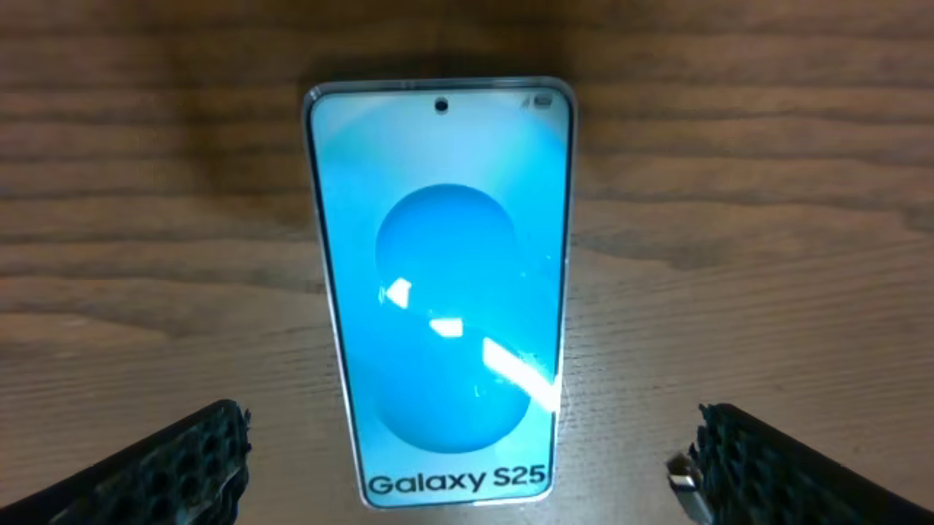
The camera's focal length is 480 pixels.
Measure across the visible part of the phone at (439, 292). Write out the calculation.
True size: about 7.0 cm
Endpoints: (328, 295), (563, 290)
Size in pixels = sqrt((563 - 328)^2 + (295 - 290)^2) = 235 px
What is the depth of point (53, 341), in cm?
14.2
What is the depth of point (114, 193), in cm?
12.7
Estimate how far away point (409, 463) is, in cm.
16.4
